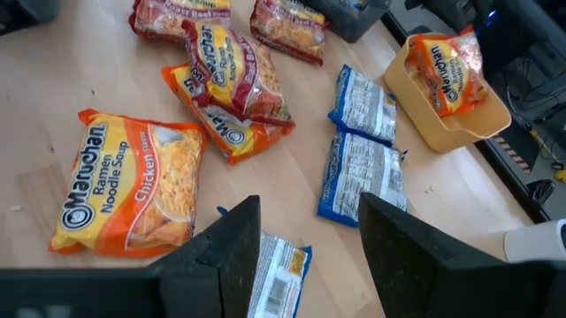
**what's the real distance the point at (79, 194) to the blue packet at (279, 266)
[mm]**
It's about 187 mm.

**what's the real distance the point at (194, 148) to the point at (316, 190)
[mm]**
It's about 161 mm.

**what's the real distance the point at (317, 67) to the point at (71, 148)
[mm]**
It's about 357 mm.

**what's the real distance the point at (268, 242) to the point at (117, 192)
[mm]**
It's about 145 mm.

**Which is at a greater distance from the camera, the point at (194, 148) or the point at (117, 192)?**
The point at (194, 148), I'd say.

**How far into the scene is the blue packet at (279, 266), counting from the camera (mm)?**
Maybe 274 mm.

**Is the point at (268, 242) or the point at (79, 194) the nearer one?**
It's the point at (79, 194).

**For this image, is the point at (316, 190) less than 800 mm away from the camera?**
Yes

